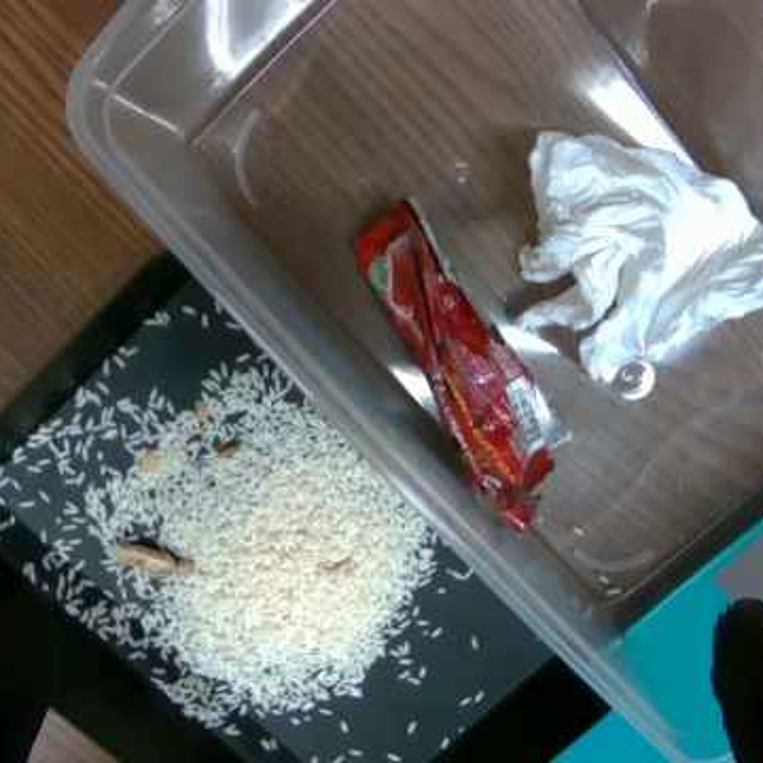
### Could you work out the full three-part move from my fingertips to the white tissue? Reply in plain English.
3.9 inches right, 0.3 inches up and 6.8 inches forward from the fingertips.

### Which way must you shift to be aligned with the crinkled red snack wrapper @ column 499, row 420: left or right? Answer in a sentence.
I'm going with right.

### how far is the crinkled red snack wrapper in front of gripper along the direction its pointing
Tell me briefly.
The crinkled red snack wrapper: 7.2 inches.

